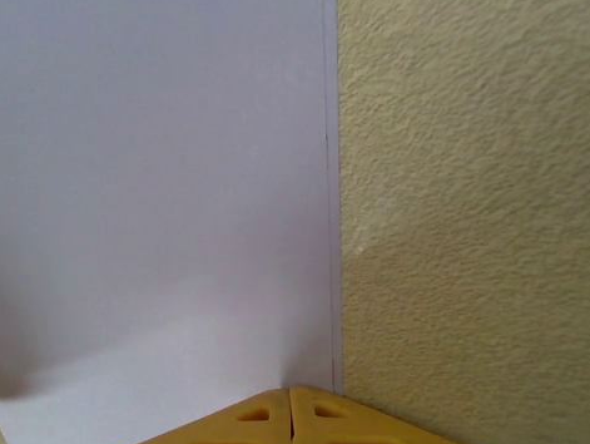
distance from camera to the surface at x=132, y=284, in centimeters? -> 10.9 cm
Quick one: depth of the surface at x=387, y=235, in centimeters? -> 6.4 cm
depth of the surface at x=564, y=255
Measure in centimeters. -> 5.2 cm
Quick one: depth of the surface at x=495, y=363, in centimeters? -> 6.2 cm
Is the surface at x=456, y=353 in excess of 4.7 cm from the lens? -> yes
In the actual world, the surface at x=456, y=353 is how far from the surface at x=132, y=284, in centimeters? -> 7.3 cm
